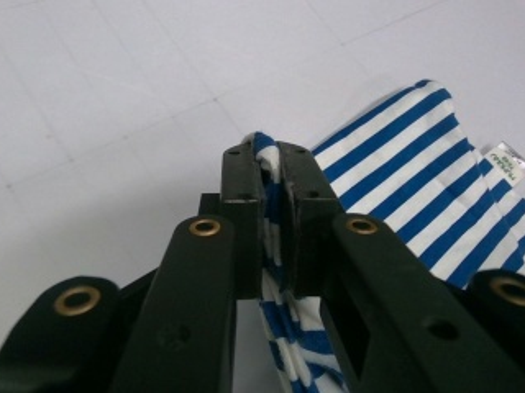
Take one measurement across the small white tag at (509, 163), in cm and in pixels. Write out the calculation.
Real size ≈ 2.9 cm
Endpoints: (494, 148), (522, 176)
Size in pixels = √((522 − 494)² + (176 − 148)²) = 40 px
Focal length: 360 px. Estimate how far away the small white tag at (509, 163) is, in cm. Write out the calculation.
Depth = focal length × real size / size in pixels = 360 × 2.9 / 40 = 26.1 cm
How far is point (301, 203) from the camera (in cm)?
7.9
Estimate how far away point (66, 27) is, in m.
0.208
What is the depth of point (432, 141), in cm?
25.0
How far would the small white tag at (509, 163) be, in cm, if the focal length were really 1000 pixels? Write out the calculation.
Depth = focal length × real size / size in pixels = 1000 × 2.9 / 40 = 72.5 cm
